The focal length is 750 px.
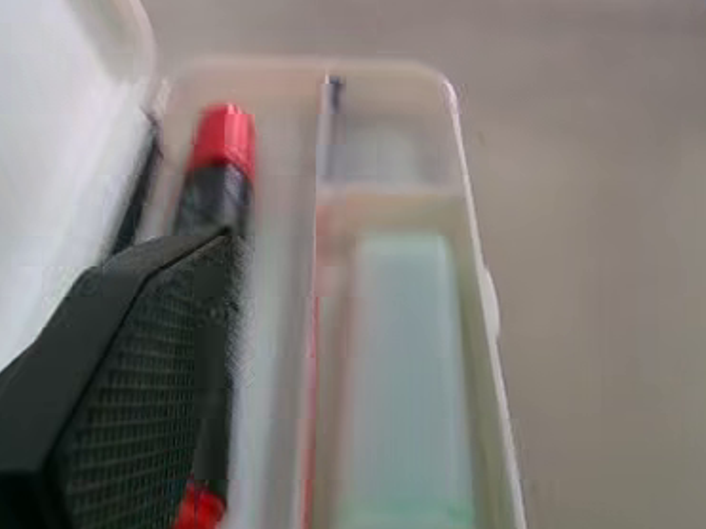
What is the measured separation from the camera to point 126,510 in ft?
0.235

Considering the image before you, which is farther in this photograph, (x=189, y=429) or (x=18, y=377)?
(x=189, y=429)

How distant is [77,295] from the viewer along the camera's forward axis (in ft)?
0.250

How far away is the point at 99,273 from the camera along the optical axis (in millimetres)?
80

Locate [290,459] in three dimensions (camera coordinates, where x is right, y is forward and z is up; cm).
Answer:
(-1.2, 15.4, -3.9)

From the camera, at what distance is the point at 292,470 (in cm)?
15.2

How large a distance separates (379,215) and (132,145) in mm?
73

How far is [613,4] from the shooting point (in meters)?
0.302

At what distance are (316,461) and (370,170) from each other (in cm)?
9.0

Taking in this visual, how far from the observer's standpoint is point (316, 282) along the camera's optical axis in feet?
0.606

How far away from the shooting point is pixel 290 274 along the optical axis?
18.7cm

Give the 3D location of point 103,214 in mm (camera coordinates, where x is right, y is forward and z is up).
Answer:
(-62, 195, 13)

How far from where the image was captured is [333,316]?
180 millimetres

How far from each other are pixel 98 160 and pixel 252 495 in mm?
102

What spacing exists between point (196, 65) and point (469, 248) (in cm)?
10.8

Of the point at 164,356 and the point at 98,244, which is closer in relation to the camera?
the point at 164,356

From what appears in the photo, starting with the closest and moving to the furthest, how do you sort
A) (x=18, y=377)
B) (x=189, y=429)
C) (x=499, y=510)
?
(x=18, y=377)
(x=189, y=429)
(x=499, y=510)

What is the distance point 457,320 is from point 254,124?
0.097 m

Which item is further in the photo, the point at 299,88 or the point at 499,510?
the point at 299,88

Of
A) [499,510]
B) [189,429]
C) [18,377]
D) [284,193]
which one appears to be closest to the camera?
[18,377]

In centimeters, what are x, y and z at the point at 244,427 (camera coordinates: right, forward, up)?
(-2.2, 15.8, -3.3)

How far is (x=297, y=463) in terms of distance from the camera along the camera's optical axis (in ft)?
0.497

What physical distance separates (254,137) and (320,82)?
0.031 metres
